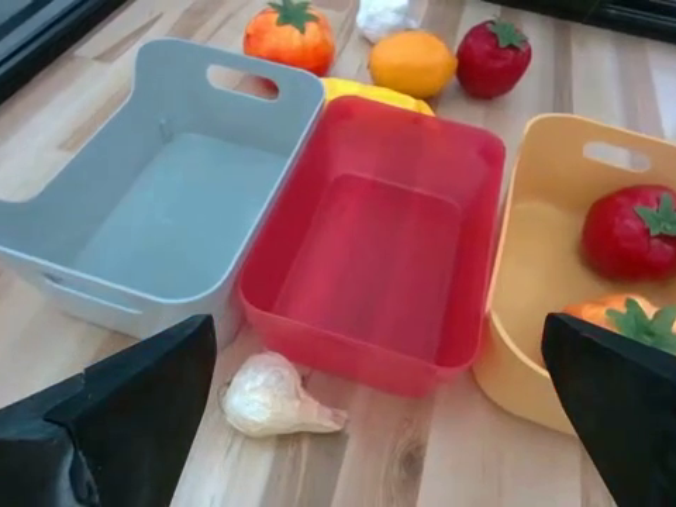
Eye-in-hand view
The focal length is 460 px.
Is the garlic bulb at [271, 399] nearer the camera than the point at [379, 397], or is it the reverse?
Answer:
the garlic bulb at [271, 399]
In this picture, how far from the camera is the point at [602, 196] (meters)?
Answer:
roughly 0.341 meters
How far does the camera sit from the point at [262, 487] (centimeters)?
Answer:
roughly 23.4 centimeters
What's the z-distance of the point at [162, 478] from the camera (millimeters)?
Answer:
roughly 82 millimeters
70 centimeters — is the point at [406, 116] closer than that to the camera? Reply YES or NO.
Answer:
YES
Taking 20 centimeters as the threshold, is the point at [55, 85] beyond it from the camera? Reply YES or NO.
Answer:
YES
